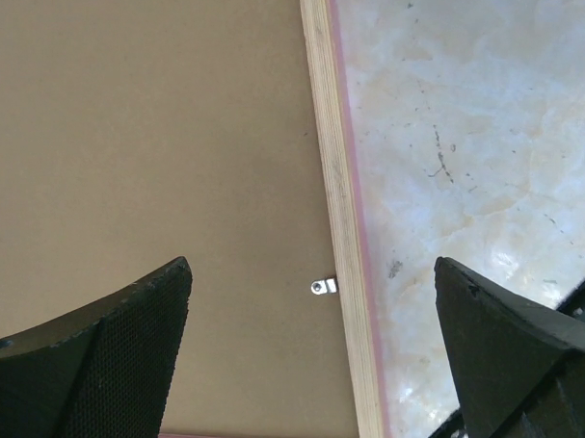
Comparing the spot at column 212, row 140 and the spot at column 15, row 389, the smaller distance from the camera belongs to the spot at column 15, row 389.
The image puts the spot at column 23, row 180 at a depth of 12.4 inches.
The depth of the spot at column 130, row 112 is 10.8 inches.
